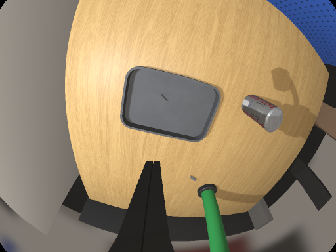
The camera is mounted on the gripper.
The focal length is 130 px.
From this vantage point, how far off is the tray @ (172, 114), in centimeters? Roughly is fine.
Approx. 35 cm
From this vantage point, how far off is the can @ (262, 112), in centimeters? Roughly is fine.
Approx. 24 cm
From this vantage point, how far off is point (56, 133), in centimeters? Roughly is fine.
Approx. 46 cm
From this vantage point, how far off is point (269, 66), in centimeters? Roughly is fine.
Approx. 27 cm
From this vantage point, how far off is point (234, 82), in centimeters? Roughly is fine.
Approx. 31 cm
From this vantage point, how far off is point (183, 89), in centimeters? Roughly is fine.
Approx. 32 cm
